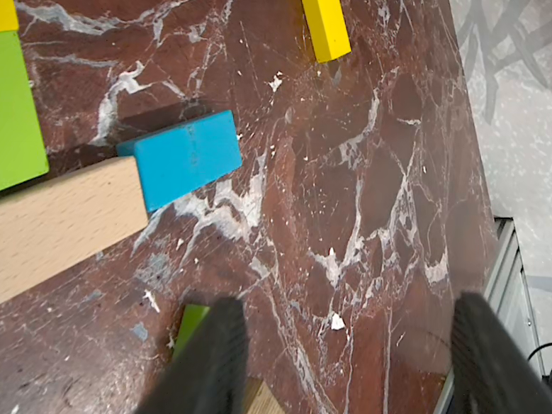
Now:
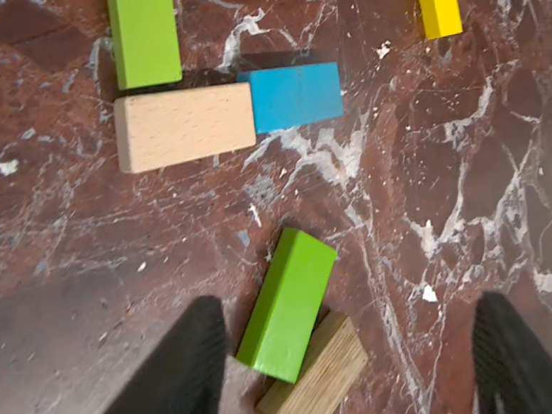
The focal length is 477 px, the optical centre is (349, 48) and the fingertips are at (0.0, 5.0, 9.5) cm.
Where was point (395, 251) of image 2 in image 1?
[301, 290]
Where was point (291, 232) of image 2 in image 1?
[194, 308]
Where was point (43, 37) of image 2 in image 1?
out of view
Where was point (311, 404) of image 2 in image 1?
out of view
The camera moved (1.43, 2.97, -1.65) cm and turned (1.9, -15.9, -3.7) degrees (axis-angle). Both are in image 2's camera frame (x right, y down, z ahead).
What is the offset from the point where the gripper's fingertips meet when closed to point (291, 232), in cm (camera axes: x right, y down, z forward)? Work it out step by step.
In image 1: (194, 308)
Lens distortion: small
Corrected for the turn = (194, 308) rotated by (-1.9, 15.9, 3.7) degrees = (314, 308)
Shift in y = 308 - 232 = 76 px
Pixels from centre = 308 - 48 = 260 px
Depth = (focal length * move down - pixels from centre * move ahead) / shift = (477 * 2.97 - 260 * (-1.65)) / 76 = (1416.69 - (-429)) / 76 = 1845.69 / 76 = 24.3 cm
Right of the camera: about -2.9 cm
Down from the camera: about 8.8 cm
From the fingertips = (right, down, depth) - fingertips = (-2.9, 8.8, 24.3) - (0.0, 5.0, 9.5) = (-2.9, 3.8, 14.8) cm
Between the fingers? no
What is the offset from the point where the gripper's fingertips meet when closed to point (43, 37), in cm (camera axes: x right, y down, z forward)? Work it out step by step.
In image 1: out of view, so can't triangulate
Depth by eye: about 18.9 cm
Right of the camera = (x - centre x) * depth / focal length = (43 - 349) * 18.9 / 477 = -12.1 cm
Down from the camera = (y - centre y) * depth / focal length = (37 - 48) * 18.9 / 477 = -0.4 cm
From the fingertips = (right, down, depth) - fingertips = (-12.1, -0.4, 18.9) - (0.0, 5.0, 9.5) = (-12.1, -5.4, 9.4) cm
Between the fingers? no
